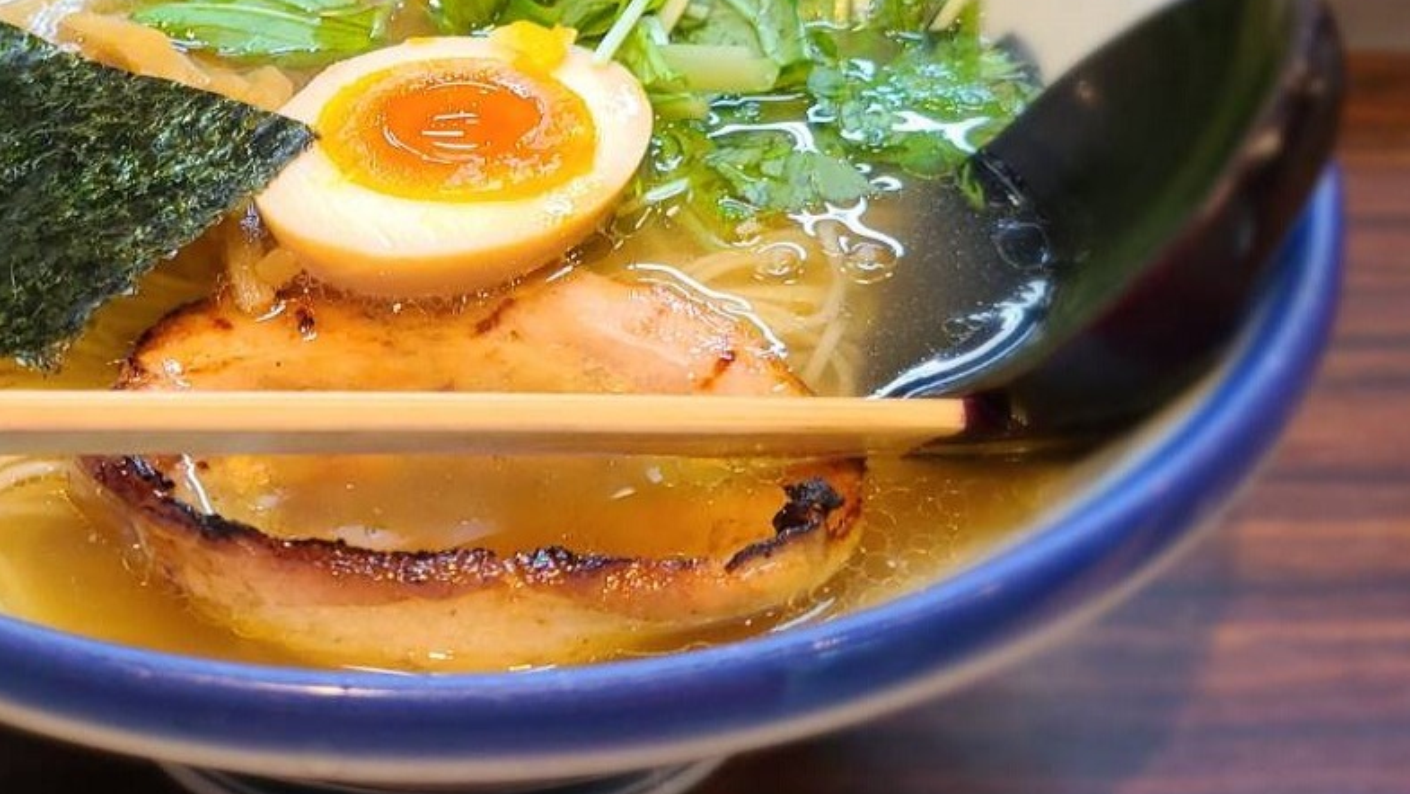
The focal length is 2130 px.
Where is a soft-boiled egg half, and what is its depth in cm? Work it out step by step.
Pixel: (457, 164)
Edge pixels: (263, 218), (643, 103)
Size in pixels = √((643 − 263)² + (218 − 103)²) = 397 px
True size ≈ 5.4 cm
Distance from the camera = focal length × true size ÷ size in pixels = 2130 × 5.4 ÷ 397 = 29.0 cm
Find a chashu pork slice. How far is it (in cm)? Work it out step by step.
Pixel: (493, 570)
Edge pixels: (87, 467), (855, 494)
Size in pixels = √((855 − 87)² + (494 − 467)²) = 768 px
True size ≈ 8.6 cm
Distance from the camera = focal length × true size ÷ size in pixels = 2130 × 8.6 ÷ 768 = 23.9 cm
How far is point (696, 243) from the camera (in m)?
0.301
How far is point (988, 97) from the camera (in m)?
0.309
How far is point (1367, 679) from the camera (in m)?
0.267
